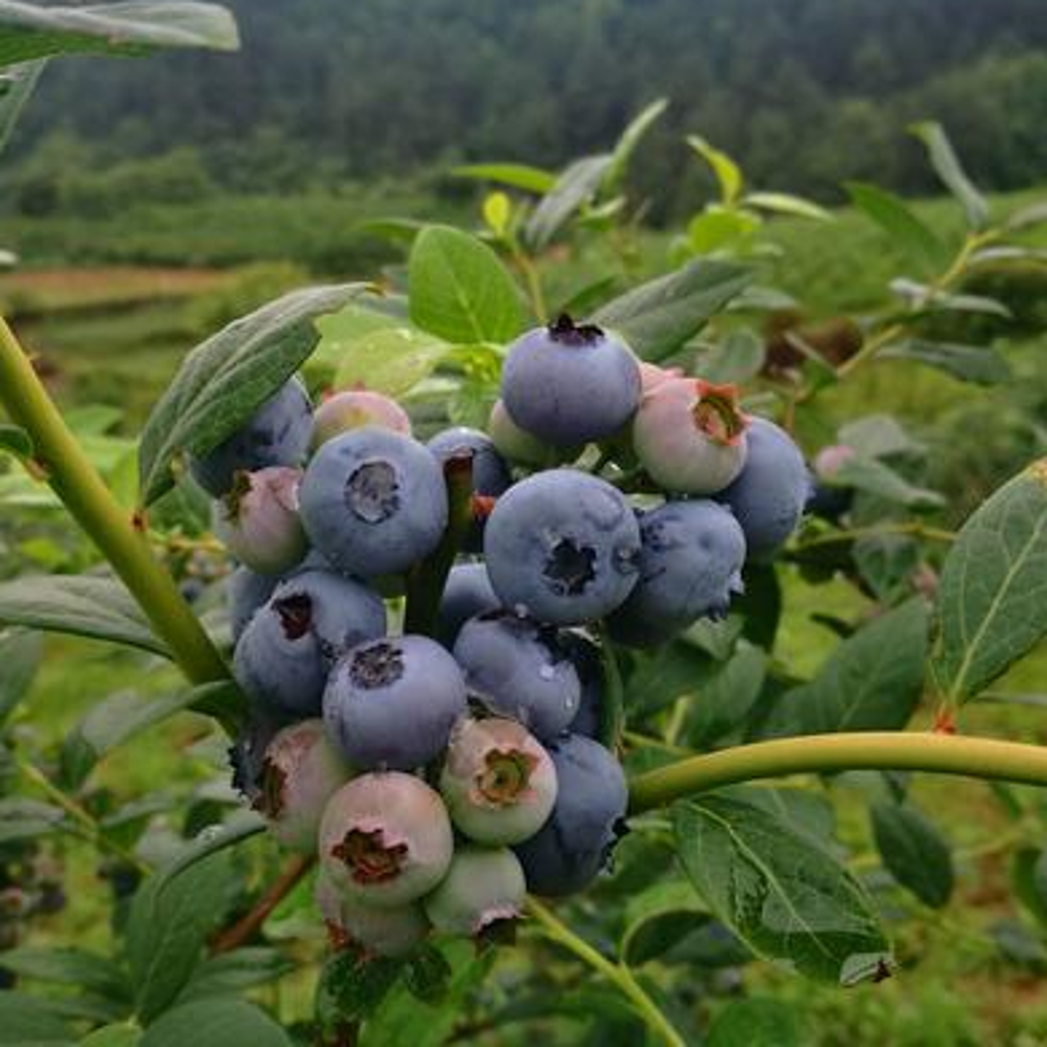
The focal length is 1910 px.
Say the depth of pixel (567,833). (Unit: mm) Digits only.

204

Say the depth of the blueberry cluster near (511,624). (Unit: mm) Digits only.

204

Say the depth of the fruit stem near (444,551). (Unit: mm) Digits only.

208

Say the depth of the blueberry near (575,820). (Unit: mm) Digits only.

204

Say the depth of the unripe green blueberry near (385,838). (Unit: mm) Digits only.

194

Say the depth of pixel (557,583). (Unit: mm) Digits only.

199

